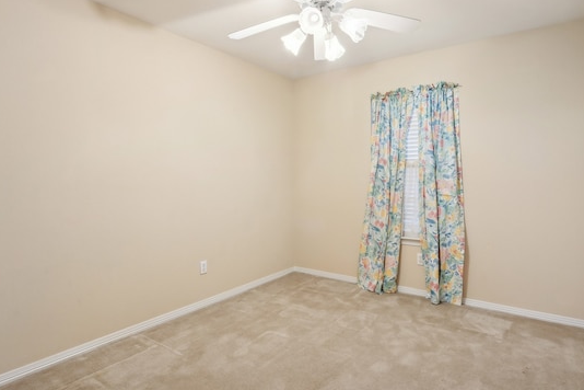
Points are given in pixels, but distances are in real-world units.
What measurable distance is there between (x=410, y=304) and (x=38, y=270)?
292 centimetres

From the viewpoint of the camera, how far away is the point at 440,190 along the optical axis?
3.24 m

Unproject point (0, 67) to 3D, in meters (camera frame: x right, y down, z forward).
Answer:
(-1.70, -0.75, 2.14)

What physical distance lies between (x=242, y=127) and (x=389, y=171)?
1.62 m

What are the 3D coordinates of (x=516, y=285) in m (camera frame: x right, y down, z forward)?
(1.95, 0.78, 2.96)

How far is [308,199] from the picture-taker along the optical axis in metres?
4.32

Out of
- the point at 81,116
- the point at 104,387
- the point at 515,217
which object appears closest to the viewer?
the point at 104,387

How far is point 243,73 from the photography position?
3.71 metres

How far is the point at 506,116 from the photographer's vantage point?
2.95 metres

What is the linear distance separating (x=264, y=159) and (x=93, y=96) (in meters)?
1.85

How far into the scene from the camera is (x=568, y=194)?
8.81ft

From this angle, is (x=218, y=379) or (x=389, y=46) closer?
(x=218, y=379)

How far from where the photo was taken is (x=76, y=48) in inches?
96.6

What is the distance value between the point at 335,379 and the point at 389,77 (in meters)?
2.88

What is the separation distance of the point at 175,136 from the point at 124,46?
2.54ft

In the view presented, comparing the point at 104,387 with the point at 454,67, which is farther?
the point at 454,67

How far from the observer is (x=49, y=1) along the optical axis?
2.32 metres

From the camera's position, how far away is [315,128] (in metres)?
4.22

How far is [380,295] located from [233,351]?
1.68m

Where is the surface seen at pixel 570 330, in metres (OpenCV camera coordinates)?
(2.15, 1.04, 2.62)

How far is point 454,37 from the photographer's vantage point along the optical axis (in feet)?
9.85

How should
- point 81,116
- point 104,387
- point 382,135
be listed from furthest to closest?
1. point 382,135
2. point 81,116
3. point 104,387
